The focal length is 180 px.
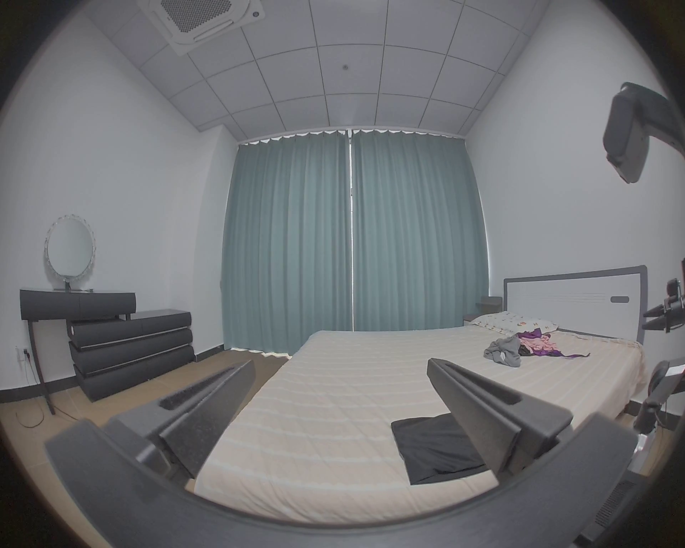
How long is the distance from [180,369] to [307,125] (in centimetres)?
313.8

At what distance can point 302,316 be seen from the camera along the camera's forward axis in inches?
77.25

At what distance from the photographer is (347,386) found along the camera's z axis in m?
0.680

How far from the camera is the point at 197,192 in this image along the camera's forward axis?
1.683 meters

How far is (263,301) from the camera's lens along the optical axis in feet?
6.582

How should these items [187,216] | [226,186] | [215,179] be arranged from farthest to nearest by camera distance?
[226,186], [215,179], [187,216]

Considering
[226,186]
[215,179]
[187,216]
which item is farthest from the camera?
[226,186]

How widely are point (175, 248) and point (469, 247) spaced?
338.7 cm

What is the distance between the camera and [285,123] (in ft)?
6.420

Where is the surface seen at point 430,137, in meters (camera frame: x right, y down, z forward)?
(1.241, -1.895, 2.046)

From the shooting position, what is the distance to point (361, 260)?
1.970 metres

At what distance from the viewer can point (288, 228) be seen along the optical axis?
205.1cm

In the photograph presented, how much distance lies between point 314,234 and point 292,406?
68.76 inches

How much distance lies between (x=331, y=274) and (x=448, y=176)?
76.20 inches

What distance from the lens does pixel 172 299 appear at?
5.179ft

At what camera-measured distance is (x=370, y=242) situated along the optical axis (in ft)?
6.494

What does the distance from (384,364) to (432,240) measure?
1.563 meters

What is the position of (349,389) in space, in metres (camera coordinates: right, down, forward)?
(0.033, 0.453, 0.661)

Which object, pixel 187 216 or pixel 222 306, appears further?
pixel 222 306

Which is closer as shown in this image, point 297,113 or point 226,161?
point 297,113

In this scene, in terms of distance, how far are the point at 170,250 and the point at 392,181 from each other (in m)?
2.710

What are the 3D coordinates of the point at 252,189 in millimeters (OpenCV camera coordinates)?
(-1137, -1096, 2133)

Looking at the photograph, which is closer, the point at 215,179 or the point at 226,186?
the point at 215,179
